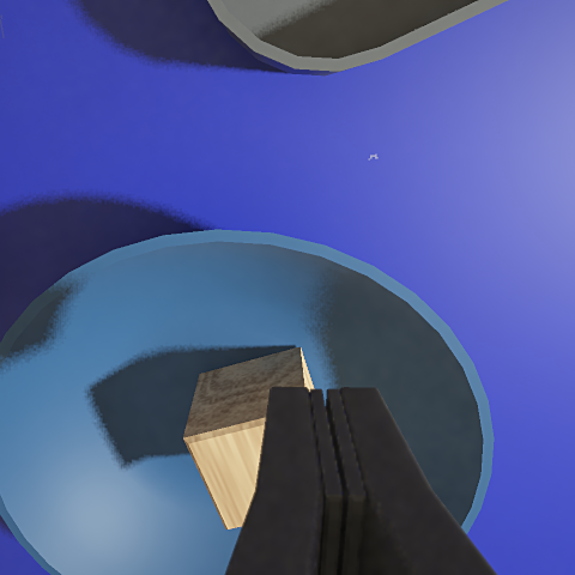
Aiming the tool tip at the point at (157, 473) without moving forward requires five centimetres left and eight centimetres down.
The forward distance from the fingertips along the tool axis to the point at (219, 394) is six centimetres.
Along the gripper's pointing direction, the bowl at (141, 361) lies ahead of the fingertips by eight centimetres.
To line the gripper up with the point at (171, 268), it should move four centimetres left and one centimetre up.
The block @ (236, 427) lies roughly six centimetres from the fingertips.
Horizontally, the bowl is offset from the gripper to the left.
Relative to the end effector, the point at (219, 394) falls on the left.
